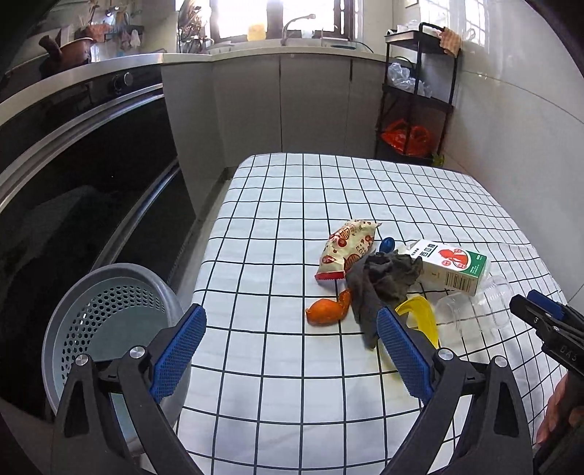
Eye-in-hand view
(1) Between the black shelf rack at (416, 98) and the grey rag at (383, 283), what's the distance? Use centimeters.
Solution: approx. 81.7 cm
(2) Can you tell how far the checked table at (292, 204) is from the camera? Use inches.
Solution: approx. 15.0 in
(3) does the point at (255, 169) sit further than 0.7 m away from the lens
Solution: no
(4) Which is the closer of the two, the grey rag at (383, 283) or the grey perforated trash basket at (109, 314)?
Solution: the grey rag
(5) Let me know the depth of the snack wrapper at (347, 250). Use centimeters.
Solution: approx. 25.6 cm
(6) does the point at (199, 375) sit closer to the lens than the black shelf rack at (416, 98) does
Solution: yes
